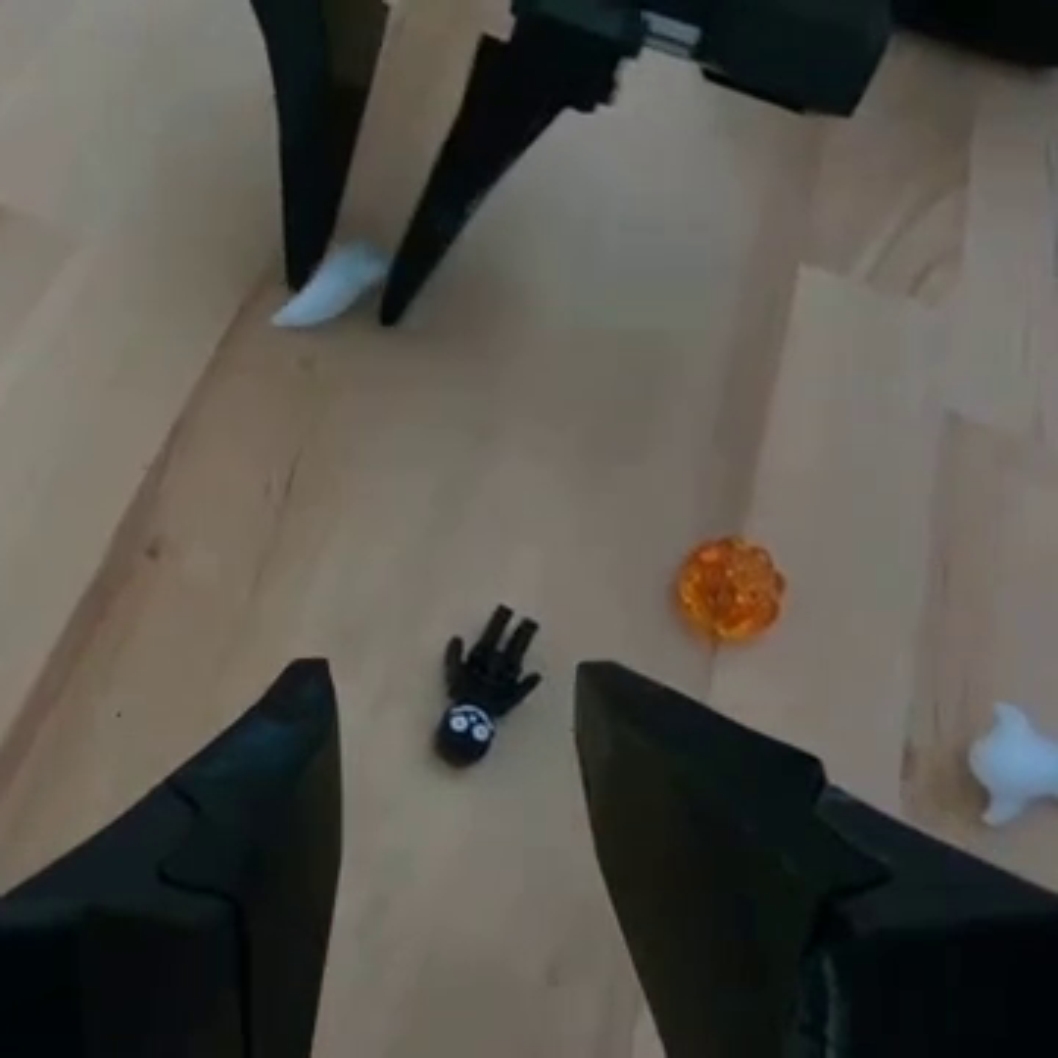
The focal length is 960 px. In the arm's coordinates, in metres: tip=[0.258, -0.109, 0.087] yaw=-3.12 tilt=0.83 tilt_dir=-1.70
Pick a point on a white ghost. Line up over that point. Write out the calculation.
White ghost: pixel (1024, 765)
Spot straight below the gripper: (366, 845)
Offset right in the image ≈ 0.146 m
Offset up in the image ≈ 0.017 m
Image right, in the arm's axes = (cos(yaw), sin(yaw)) = (cos(-3.12), sin(-3.12)) = (-1.000, -0.022)
Image up, in the arm's axes = (-sin(yaw), cos(yaw)) = (0.022, -1.000)
Move = offset right × image right + offset up × image up = 0.146 × (-1.000, -0.022) + 0.017 × (0.022, -1.000) = (-0.146, -0.020) m
New position = tip + move = (0.258, -0.109) + (-0.146, -0.020) = (0.112, -0.129) m
Length of the move = √((-0.146)² + (-0.020)²) = 0.147 m
Lined up before the move (within 0.02 m)? 0.147 ≥ 0.02, so no
